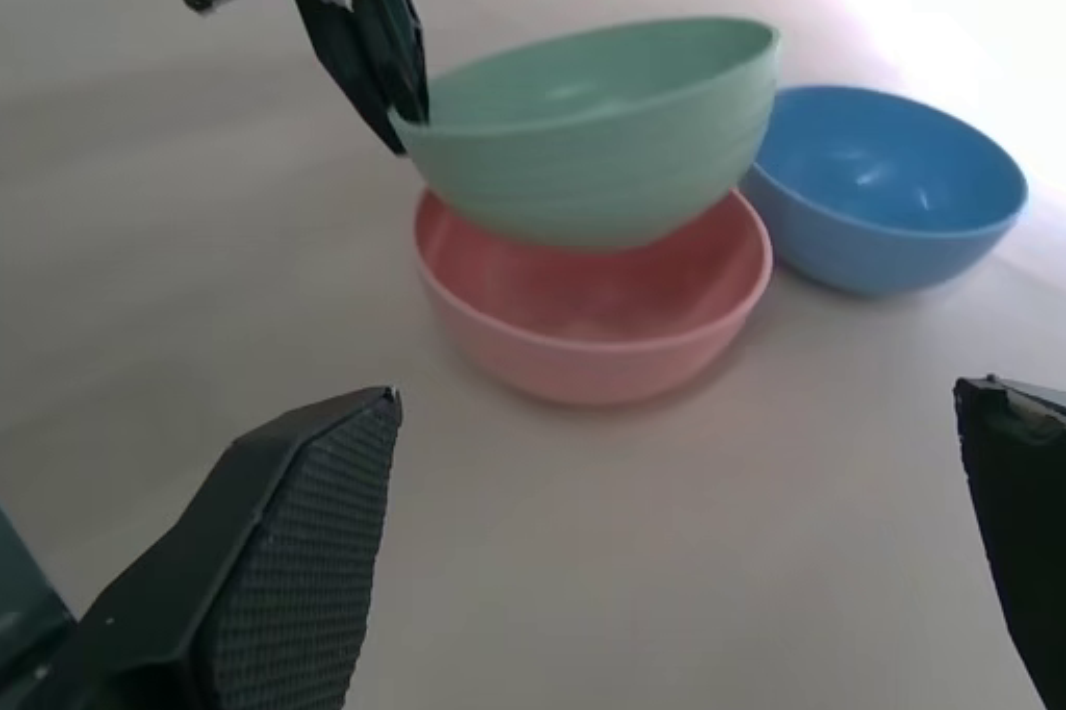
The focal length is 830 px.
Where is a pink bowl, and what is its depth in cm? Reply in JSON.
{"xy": [581, 313], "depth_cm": 32.4}
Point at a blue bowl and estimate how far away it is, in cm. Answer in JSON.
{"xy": [887, 188], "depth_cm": 39.9}
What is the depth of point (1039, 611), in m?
0.08
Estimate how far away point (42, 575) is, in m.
0.24
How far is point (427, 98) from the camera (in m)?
0.28
